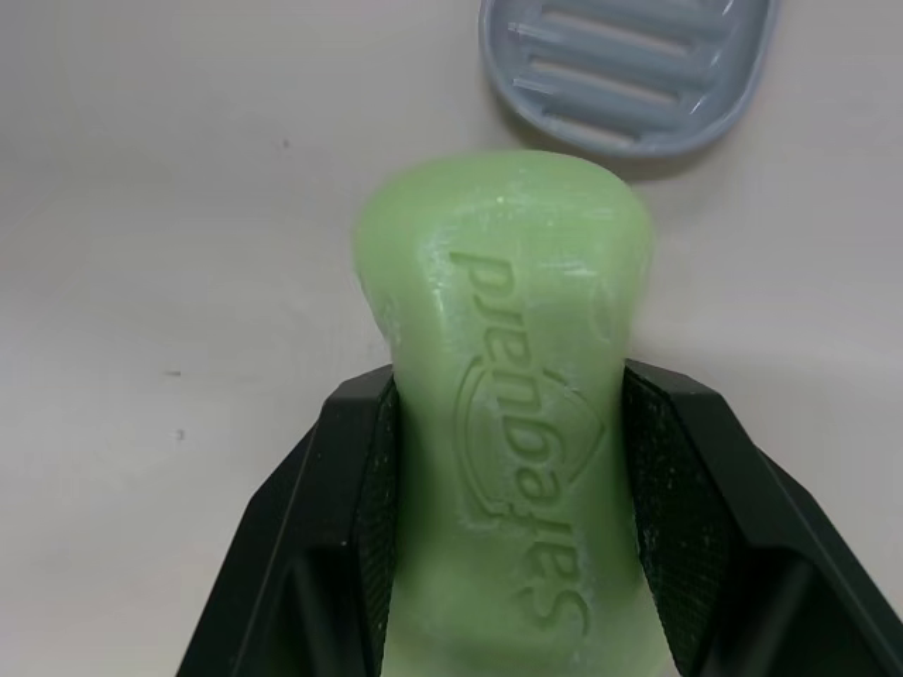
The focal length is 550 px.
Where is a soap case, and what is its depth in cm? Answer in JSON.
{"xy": [628, 78], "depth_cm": 11.6}
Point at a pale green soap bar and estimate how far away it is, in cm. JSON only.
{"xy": [502, 261], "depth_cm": 8.2}
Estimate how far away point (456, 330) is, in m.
0.081
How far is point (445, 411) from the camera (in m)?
0.081
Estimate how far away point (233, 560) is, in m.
0.061
